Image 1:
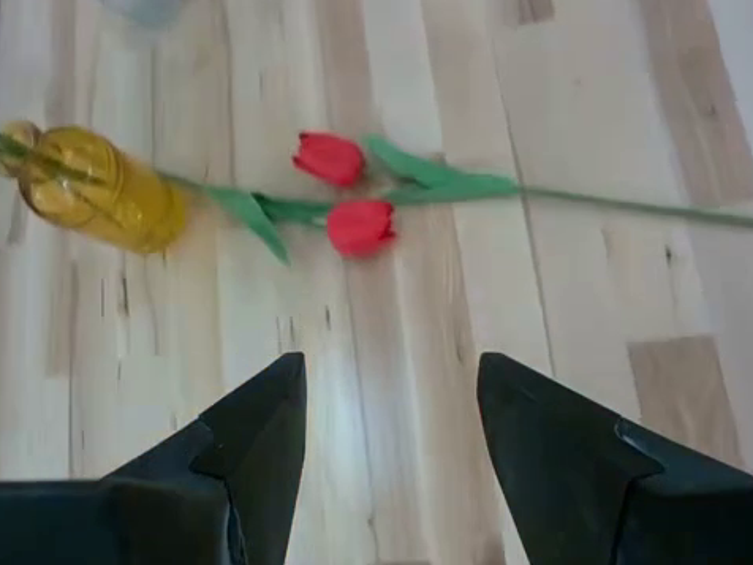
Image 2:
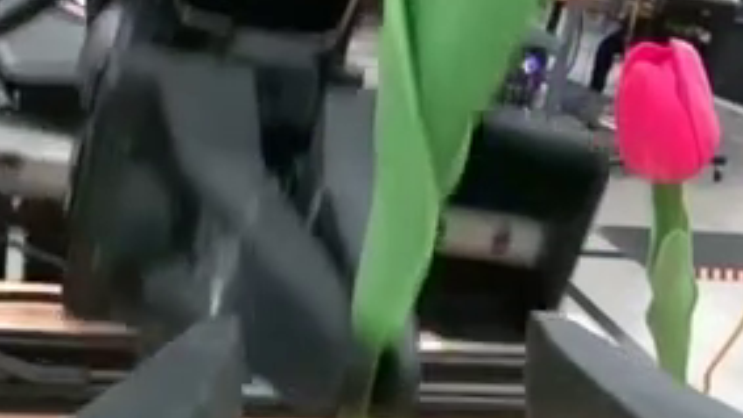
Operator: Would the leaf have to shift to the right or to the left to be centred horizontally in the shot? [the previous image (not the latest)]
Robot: Right
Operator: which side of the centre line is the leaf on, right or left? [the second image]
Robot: Right
